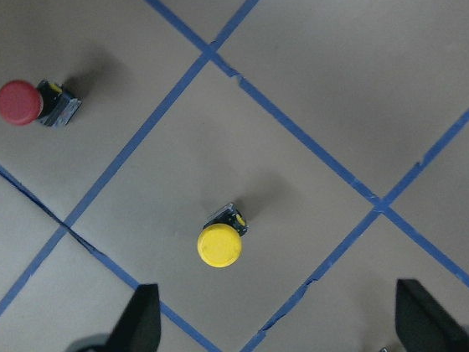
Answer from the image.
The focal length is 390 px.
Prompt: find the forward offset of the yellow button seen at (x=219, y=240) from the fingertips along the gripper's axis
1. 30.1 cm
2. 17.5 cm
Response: 2. 17.5 cm

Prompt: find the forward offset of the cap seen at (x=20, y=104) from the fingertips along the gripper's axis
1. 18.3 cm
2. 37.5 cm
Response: 1. 18.3 cm

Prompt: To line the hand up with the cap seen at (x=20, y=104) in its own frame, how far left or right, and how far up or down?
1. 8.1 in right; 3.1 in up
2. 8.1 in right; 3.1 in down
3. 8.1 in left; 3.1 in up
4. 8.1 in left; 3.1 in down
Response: 3. 8.1 in left; 3.1 in up

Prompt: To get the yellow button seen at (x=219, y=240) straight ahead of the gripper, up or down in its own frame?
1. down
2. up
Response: 1. down

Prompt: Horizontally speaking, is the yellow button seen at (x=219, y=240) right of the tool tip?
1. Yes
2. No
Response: 2. No

